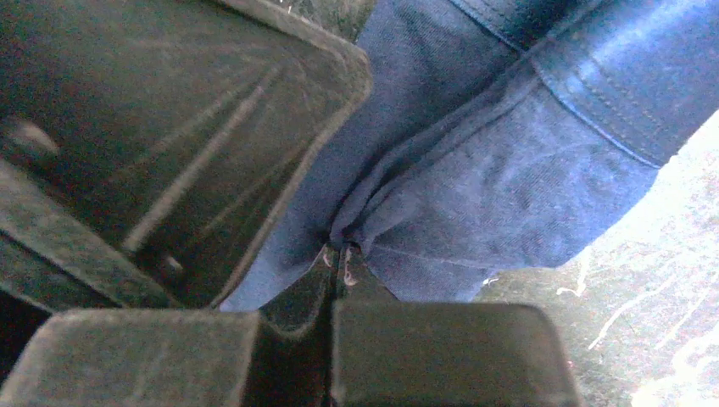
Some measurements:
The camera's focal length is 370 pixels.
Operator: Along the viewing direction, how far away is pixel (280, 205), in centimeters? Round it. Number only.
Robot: 8
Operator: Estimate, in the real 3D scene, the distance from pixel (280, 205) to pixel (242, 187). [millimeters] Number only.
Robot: 10
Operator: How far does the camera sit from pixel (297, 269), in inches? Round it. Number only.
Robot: 7
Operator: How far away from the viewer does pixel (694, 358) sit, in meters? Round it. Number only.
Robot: 0.18
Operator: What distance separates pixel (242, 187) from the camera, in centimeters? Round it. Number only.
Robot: 8
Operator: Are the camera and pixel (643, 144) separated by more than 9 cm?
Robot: Yes.
